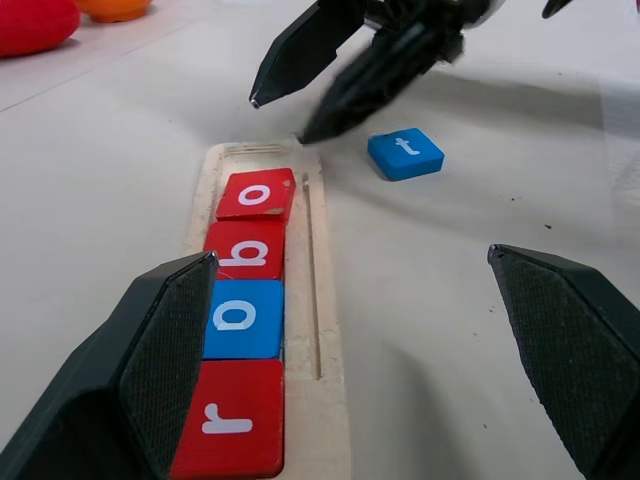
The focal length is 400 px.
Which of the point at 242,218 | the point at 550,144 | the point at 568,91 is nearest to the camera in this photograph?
the point at 242,218

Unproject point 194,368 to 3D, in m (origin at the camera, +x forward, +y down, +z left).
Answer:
(0.086, 0.027, 0.028)

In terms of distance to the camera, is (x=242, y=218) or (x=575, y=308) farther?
(x=242, y=218)

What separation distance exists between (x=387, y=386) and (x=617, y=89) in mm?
284

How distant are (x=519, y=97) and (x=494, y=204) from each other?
0.122 metres

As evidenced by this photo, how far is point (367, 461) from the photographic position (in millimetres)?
109

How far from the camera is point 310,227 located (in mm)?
174

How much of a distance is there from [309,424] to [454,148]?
171 mm

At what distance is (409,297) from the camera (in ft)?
0.490

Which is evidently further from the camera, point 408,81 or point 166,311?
point 408,81

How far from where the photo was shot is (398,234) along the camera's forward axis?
17.4 cm

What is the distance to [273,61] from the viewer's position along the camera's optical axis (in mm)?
183

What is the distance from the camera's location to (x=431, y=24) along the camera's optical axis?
16.7cm

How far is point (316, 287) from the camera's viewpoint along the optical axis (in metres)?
0.152

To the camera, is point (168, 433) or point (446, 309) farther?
point (446, 309)

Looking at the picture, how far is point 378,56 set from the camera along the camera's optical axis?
0.168 metres

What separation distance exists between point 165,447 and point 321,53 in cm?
18.1

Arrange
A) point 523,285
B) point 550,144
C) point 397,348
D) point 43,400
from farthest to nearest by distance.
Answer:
point 550,144, point 397,348, point 523,285, point 43,400

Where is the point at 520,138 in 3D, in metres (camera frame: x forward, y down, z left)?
(0.229, -0.061, -0.116)

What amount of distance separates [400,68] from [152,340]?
151 mm

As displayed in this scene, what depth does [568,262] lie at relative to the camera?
8.1cm

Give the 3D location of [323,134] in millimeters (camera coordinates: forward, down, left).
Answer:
(182, -50, -1)
